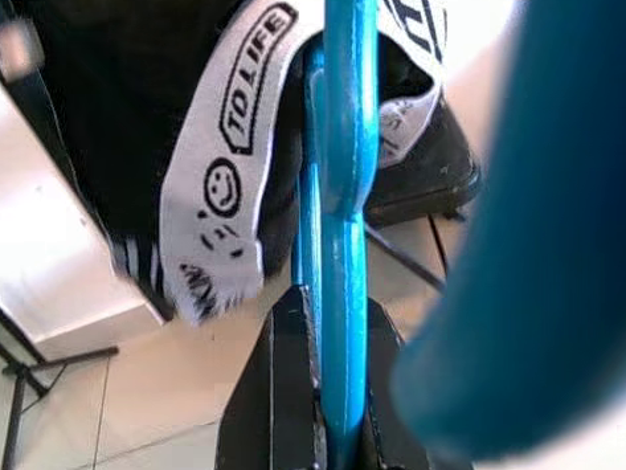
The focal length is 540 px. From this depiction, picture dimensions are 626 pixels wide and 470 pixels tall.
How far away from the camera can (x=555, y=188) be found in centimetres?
5.7

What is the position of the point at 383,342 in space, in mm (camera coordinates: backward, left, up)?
(-79, -10, -16)

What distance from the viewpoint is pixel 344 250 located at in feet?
0.21

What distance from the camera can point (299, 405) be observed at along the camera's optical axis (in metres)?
0.07

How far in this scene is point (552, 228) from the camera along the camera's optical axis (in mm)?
58

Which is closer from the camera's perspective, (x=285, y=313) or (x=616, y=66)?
(x=616, y=66)

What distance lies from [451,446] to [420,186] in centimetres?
82.4

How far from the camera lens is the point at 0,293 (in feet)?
3.79

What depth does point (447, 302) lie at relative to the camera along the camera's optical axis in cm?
7.0

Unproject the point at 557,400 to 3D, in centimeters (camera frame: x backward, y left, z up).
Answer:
(-6.7, -3.0, -2.0)

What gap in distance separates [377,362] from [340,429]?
0.039 ft

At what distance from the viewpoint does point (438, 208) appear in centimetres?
85.9

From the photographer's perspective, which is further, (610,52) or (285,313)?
(285,313)

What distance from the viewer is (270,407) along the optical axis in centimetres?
6.9

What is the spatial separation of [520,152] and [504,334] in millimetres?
21

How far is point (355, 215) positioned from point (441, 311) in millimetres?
19

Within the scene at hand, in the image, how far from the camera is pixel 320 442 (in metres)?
0.07

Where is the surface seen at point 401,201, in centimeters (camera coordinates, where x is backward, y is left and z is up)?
(-86.5, -14.1, 5.4)
